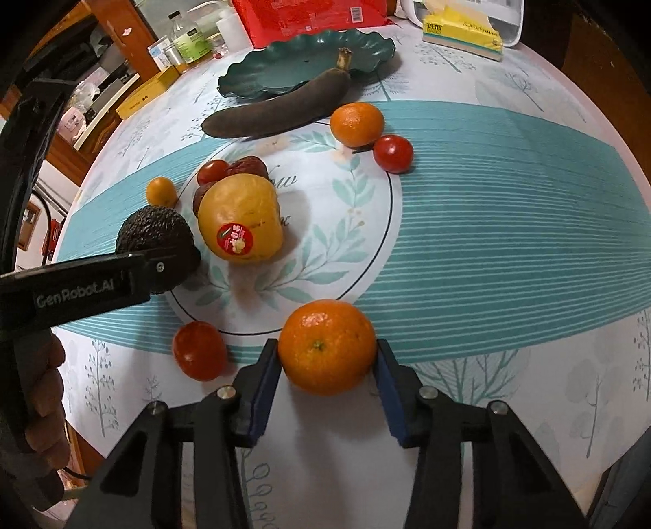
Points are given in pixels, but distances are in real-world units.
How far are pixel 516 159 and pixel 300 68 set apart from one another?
278 mm

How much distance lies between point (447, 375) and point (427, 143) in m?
0.167

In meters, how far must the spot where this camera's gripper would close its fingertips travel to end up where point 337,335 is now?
0.034

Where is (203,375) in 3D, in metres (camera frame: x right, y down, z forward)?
(-0.069, 0.054, 0.120)

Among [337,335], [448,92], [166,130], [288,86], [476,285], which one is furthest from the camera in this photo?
[166,130]

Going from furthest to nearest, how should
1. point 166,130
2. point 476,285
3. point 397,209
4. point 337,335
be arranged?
point 166,130 → point 397,209 → point 476,285 → point 337,335

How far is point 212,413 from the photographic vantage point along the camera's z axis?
0.209ft

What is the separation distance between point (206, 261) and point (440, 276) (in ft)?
0.513

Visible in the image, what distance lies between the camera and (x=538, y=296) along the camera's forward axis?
114 mm

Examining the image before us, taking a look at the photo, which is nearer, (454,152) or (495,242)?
(495,242)

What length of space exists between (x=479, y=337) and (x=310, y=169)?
6.38 inches

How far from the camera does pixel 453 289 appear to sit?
0.420 ft

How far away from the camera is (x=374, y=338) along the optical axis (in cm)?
10.7

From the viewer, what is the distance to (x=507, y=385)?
0.340 feet

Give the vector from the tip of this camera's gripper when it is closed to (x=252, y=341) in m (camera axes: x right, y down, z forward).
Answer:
(-0.046, 0.000, 0.012)

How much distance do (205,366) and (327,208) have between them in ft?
0.402

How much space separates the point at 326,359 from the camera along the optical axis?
95 mm

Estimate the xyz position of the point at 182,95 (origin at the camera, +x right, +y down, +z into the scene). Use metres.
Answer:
(-0.280, -0.359, 0.320)

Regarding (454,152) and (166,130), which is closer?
(454,152)

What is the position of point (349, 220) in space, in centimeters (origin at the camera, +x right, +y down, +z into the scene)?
(1.4, -3.8, 15.4)

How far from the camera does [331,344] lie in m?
0.096

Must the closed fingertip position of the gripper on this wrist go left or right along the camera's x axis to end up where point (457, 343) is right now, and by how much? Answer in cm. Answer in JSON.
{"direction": "right", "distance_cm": 7.0}

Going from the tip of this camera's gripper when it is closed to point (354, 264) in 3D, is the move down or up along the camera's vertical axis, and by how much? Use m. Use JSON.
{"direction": "up", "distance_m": 0.046}

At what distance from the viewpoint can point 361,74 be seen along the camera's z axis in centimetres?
18.8

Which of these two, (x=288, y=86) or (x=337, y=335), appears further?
(x=288, y=86)

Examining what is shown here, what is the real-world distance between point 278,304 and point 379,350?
6.7cm

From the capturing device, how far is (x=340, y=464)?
10.9cm
